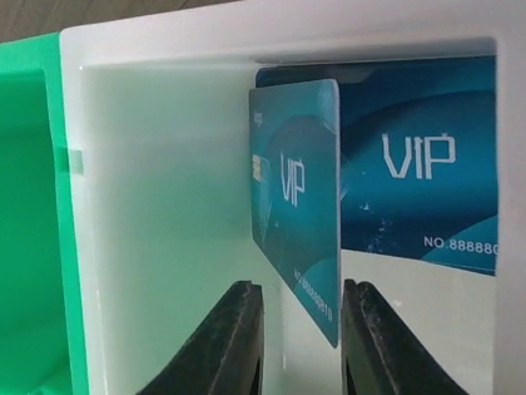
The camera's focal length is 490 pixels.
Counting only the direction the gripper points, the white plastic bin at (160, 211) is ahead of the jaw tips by 51 millimetres.
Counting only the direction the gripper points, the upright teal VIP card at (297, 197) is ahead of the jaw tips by 36 millimetres.
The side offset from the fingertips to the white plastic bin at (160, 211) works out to 43 millimetres left.
